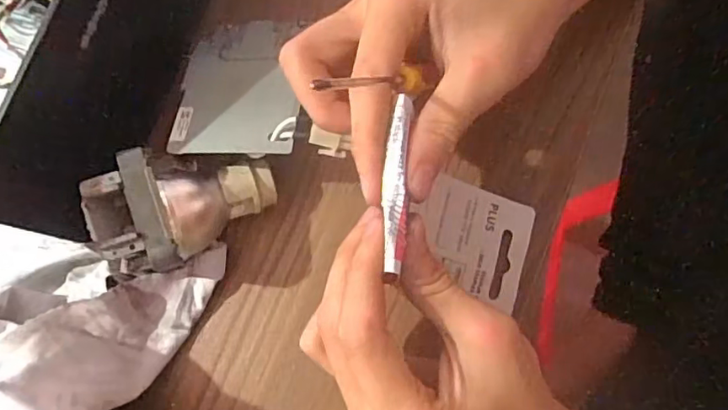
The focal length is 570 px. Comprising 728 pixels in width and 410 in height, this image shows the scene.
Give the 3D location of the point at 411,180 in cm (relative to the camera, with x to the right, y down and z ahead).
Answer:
(1.8, -0.9, 22.0)

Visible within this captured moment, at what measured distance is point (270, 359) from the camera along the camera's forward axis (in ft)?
1.00

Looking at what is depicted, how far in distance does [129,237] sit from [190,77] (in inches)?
3.96

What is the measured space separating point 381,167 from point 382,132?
0.045 feet

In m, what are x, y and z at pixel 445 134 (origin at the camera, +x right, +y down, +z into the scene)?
(0.032, -0.028, 0.226)

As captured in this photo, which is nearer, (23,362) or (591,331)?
(23,362)

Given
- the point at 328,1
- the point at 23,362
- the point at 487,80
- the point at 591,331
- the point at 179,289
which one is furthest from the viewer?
the point at 591,331

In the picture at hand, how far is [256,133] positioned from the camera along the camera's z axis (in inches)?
11.30

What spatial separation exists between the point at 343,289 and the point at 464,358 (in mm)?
55

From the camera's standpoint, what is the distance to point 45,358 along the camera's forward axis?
0.858 feet

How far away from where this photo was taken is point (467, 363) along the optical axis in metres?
0.22

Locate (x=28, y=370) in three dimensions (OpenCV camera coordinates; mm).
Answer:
(-150, 74, 253)

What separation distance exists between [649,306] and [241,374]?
1.324 ft

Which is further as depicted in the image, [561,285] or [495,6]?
[561,285]

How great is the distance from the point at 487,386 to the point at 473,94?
114 millimetres

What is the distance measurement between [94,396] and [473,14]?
0.24 m

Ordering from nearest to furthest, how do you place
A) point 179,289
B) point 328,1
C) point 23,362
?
1. point 23,362
2. point 179,289
3. point 328,1

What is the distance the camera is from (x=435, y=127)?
226 millimetres

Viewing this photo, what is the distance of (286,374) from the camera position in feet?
0.99

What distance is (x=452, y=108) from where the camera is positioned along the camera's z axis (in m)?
0.23

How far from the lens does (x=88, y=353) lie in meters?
0.28

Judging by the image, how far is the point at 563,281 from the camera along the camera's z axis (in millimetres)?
580

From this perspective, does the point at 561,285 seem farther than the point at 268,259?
Yes
